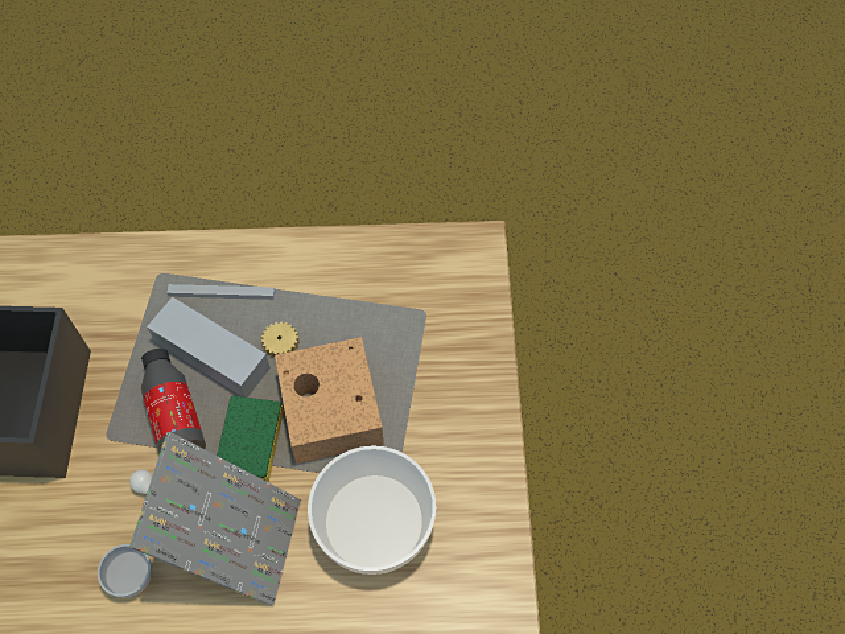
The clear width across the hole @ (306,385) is 28 millimetres.
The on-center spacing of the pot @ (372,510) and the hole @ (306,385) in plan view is 156 millimetres.
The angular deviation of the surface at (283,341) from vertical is 87°.
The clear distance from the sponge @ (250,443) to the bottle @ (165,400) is 15 millimetres.
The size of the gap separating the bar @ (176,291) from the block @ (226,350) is 21 millimetres.
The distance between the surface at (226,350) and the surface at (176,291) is 121 millimetres.
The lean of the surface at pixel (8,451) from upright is 0°.
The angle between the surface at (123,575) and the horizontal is 0°.
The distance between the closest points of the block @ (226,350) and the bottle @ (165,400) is 8 millimetres.
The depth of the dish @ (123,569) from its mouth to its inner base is 16 millimetres.
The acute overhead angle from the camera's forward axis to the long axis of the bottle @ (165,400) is 21°.
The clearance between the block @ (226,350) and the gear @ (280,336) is 11 millimetres.
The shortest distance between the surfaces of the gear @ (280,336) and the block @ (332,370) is 18 millimetres.
